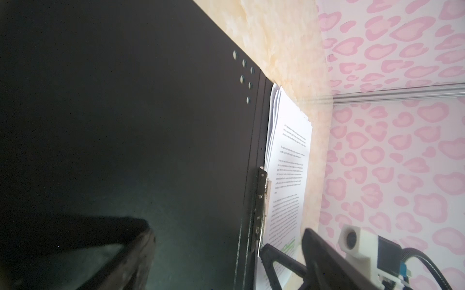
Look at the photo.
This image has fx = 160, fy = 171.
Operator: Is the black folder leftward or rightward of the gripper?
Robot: Left for the black folder.
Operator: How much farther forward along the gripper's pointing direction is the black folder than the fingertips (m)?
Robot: Close to 0.021 meters.
